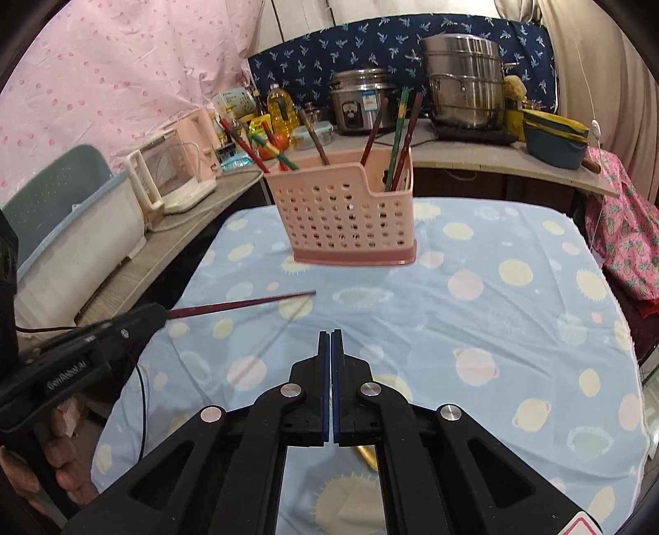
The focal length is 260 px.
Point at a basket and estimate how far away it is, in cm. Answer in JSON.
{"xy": [340, 218], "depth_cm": 31.9}
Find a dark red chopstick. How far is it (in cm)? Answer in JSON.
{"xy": [419, 95], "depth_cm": 24.1}
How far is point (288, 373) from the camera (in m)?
0.252
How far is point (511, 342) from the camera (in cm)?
21.1
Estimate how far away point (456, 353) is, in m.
0.223
